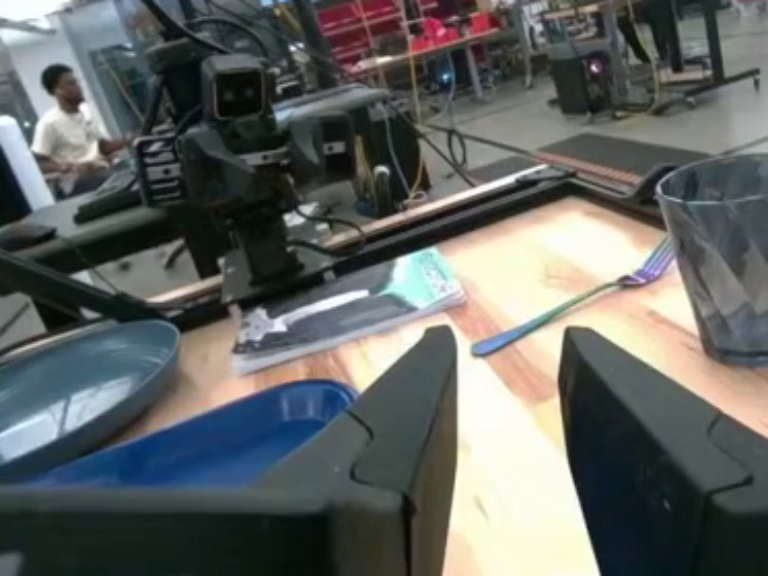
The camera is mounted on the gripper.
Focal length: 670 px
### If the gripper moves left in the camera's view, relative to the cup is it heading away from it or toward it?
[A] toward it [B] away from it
[B] away from it

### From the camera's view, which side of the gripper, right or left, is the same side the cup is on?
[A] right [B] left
[A] right

